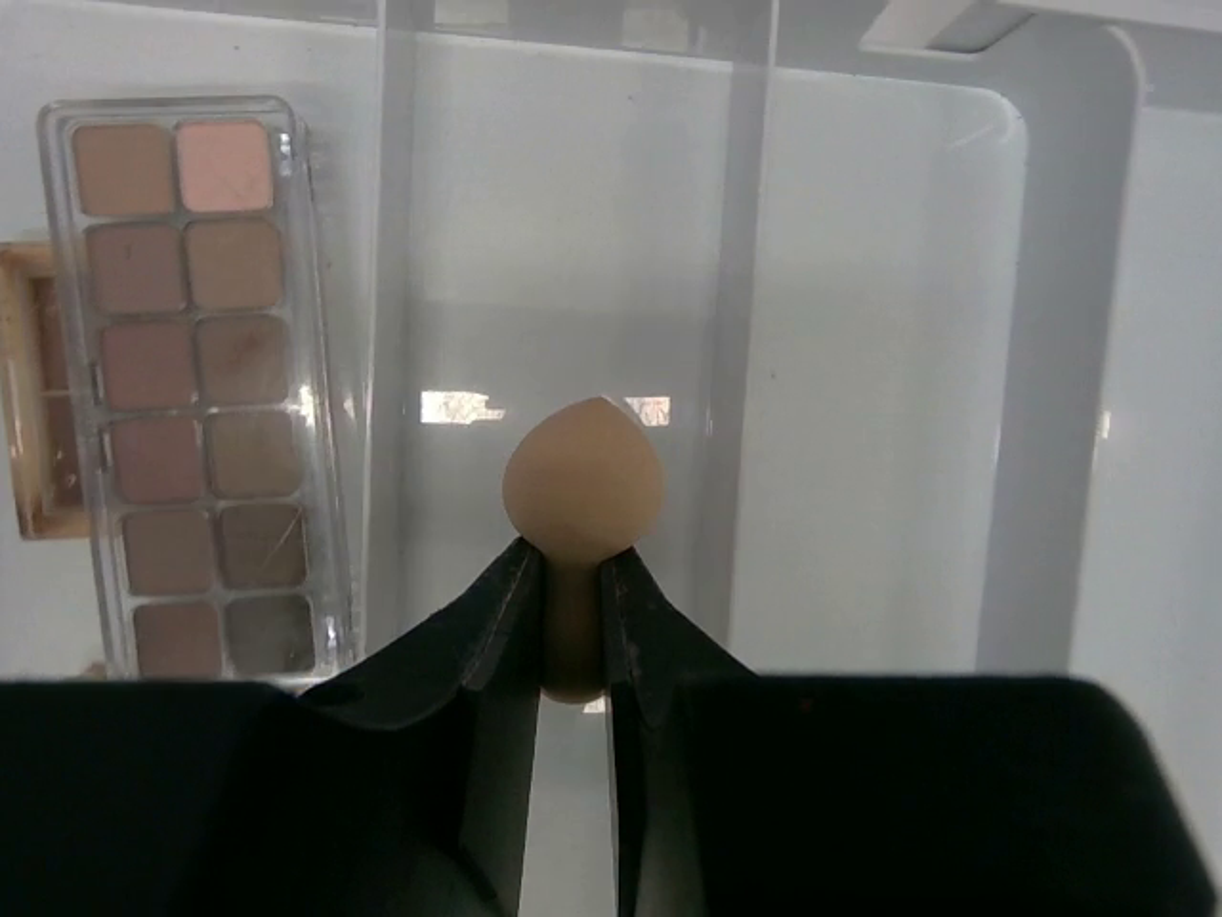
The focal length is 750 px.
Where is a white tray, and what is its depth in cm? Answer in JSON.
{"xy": [898, 383], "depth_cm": 19.5}
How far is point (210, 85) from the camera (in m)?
0.172
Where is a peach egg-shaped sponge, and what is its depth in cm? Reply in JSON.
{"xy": [583, 488], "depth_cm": 13.0}
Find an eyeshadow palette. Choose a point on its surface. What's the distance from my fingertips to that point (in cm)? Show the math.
Where the fingertips would meet: pixel (575, 555), depth: about 14.9 cm
Eyeshadow palette: pixel (191, 383), depth: about 16.6 cm
Ahead = object depth - fingertip depth = 16.6 - 14.9 = 1.7 cm
Right of the fingertips: about -8.7 cm
Down from the fingertips: about -3.7 cm
Distance = sqrt(ahead^2 + right^2 + down^2) = sqrt(1.7^2 + (-8.7)^2 + (-3.7)^2) = 9.6 cm
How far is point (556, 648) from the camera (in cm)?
12.7
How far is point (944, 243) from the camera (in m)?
0.192
